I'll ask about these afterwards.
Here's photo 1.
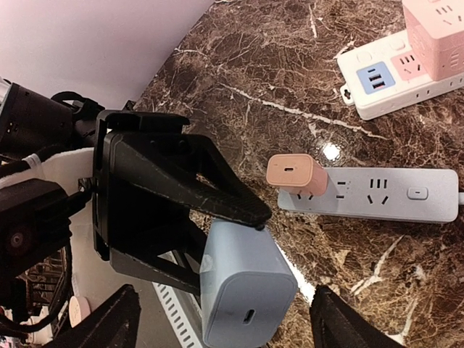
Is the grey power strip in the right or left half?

Right

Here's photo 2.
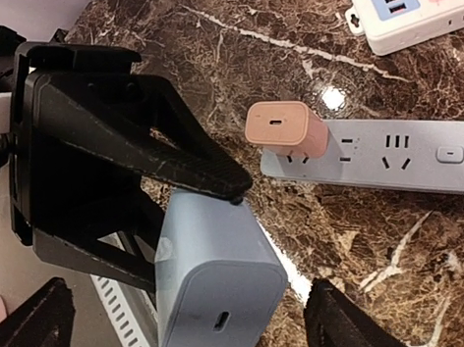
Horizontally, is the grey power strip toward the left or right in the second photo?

Right

